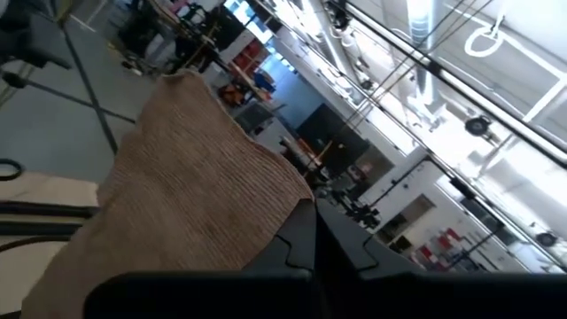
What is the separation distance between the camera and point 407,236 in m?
4.658

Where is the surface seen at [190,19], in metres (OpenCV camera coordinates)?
(-1.456, -2.126, 4.302)

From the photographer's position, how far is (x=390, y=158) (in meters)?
4.847

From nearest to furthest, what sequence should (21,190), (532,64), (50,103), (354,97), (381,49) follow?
(21,190)
(50,103)
(532,64)
(381,49)
(354,97)

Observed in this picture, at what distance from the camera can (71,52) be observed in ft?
9.721

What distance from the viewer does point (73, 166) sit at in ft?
6.243

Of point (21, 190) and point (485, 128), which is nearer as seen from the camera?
point (21, 190)

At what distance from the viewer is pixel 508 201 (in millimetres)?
4434

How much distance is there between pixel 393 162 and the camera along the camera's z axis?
15.836 feet

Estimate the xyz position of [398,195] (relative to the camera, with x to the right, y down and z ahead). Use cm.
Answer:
(185.9, 57.9, 474.3)

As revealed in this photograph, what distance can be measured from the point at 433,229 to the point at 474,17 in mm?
3168

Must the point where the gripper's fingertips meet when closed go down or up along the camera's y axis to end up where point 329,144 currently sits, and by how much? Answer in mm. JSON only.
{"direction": "up", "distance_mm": 164}

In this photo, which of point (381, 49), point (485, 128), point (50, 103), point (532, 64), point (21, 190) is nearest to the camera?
point (21, 190)

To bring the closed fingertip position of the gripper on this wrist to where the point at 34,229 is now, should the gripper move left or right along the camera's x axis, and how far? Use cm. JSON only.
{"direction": "left", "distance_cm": 53.8}

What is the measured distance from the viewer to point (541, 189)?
12.423 ft

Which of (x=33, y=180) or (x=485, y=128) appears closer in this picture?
(x=33, y=180)

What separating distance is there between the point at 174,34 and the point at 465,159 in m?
4.969

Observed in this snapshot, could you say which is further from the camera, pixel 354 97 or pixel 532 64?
pixel 354 97

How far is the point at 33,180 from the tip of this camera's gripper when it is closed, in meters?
0.834

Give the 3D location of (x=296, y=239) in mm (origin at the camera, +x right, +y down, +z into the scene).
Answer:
(2, 19, 70)

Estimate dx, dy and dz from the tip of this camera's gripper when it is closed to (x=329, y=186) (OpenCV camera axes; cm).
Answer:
(41.4, 23.9, 273.4)

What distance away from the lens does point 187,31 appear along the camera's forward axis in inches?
163.26

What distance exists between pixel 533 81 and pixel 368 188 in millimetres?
2633

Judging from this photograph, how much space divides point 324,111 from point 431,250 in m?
3.244

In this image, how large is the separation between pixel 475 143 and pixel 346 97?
6.995ft

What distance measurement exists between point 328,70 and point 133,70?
10.337ft

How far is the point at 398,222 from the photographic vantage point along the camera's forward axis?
4.706 m
